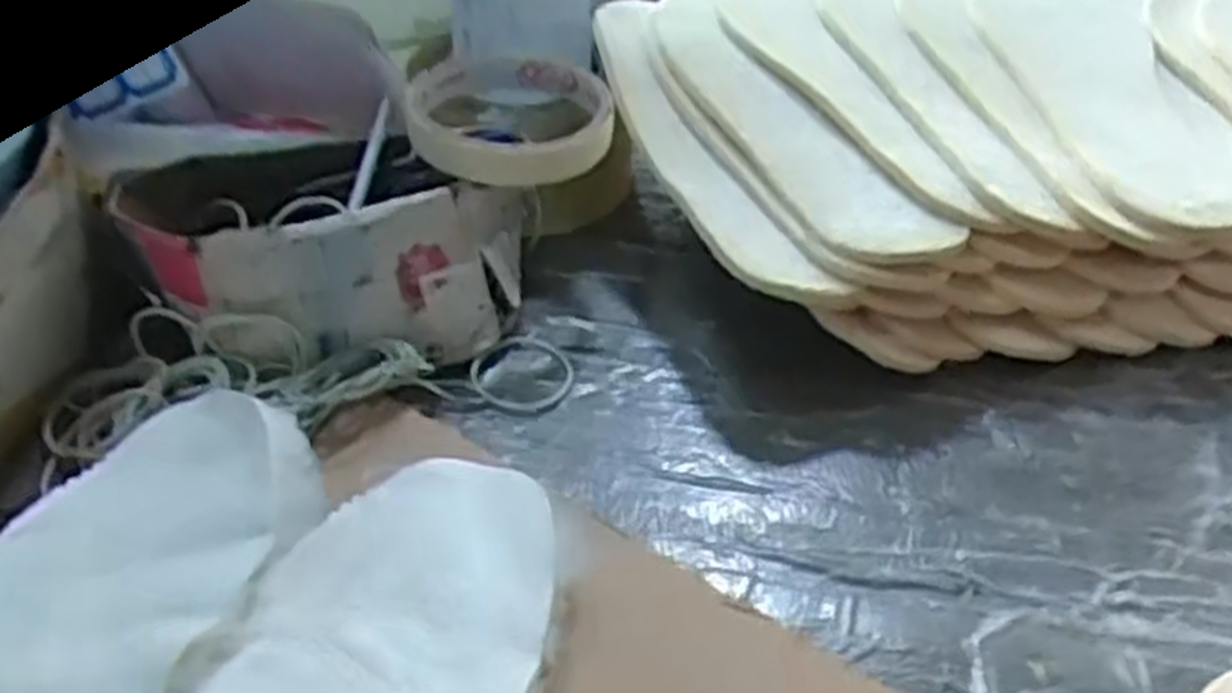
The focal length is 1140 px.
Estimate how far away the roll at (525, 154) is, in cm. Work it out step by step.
Endpoints: (404, 117), (614, 124)
True size ~ 8.8 cm
Size in the image = sqrt((614 - 404)**2 + (124 - 117)**2) = 210 px
Depth = focal length * true size / size in the image = 1140 * 8.8 / 210 = 47.8 cm
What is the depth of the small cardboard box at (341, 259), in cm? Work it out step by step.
Endpoints: (105, 207), (527, 215)
True size ~ 16.7 cm
Size in the image = sqrt((527 - 105)**2 + (215 - 207)**2) = 422 px
Depth = focal length * true size / size in the image = 1140 * 16.7 / 422 = 45.1 cm
